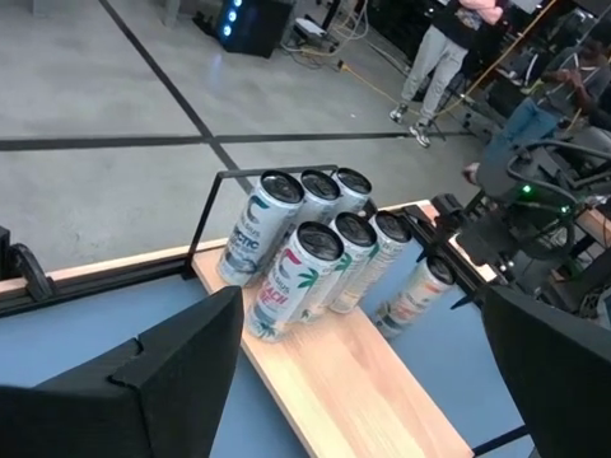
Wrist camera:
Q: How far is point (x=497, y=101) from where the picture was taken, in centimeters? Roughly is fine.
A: Somewhere near 376 cm.
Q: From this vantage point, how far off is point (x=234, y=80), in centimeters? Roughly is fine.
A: I'd estimate 292 cm.
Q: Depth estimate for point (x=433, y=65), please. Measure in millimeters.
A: It's roughly 3193 mm from the lens.
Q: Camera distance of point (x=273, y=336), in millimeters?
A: Roughly 502 mm.
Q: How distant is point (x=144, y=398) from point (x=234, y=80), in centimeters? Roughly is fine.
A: ~308 cm
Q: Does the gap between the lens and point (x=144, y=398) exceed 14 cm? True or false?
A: false
